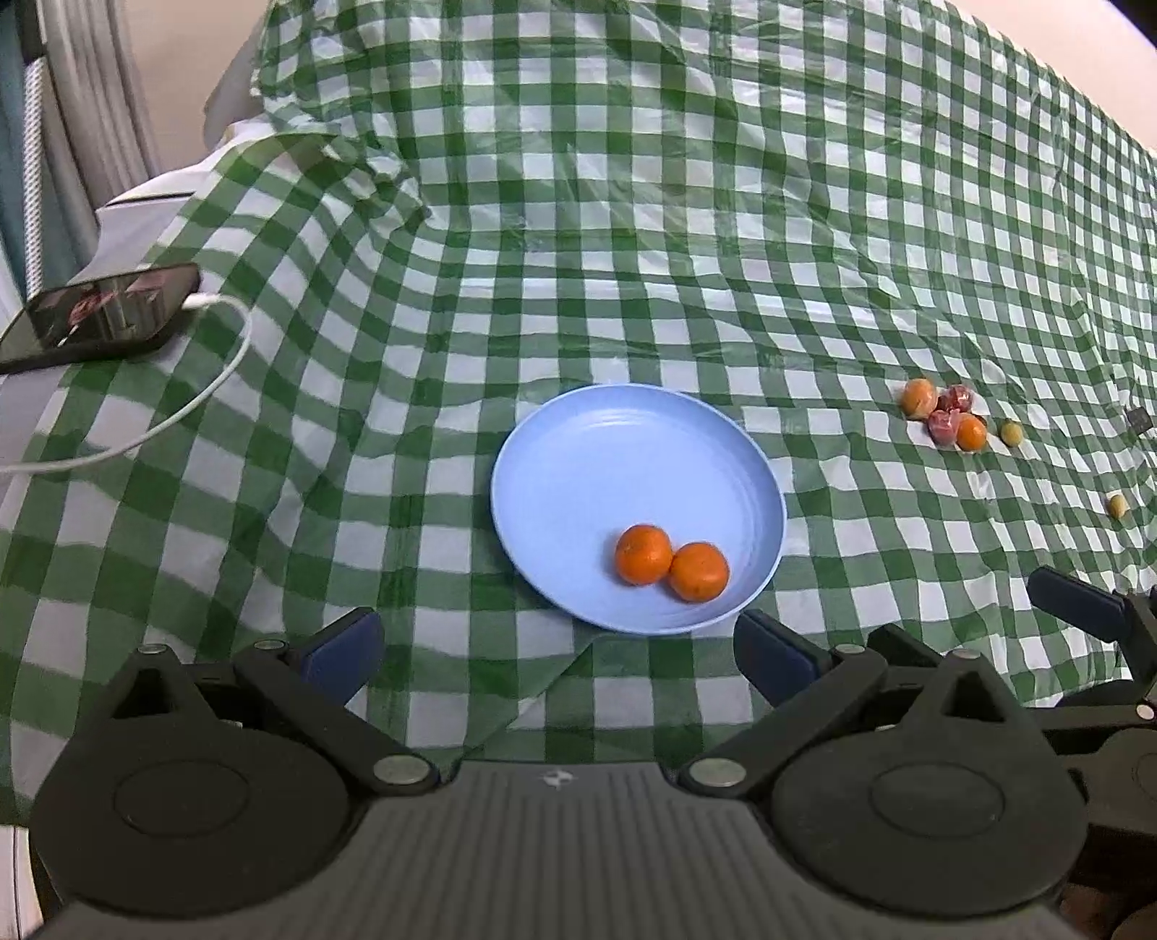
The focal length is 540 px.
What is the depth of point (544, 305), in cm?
50.0
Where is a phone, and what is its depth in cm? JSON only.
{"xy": [126, 314], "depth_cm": 22.3}
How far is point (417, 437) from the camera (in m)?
0.393
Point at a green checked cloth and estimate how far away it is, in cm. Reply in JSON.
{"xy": [777, 213], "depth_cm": 54.5}
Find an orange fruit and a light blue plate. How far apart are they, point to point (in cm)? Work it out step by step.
Orange fruit: pixel (701, 573), depth ≈ 31.6 cm
Light blue plate: pixel (608, 458), depth ≈ 39.2 cm
Offset across the image ≈ 8.8 cm
Depth offset = 39.2 - 31.6 = 7.6 cm
Straight-line distance = sqrt(offset across the image^2 + depth offset^2) = sqrt(8.8^2 + 7.6^2) = 11.6 cm
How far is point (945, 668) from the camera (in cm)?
7.7
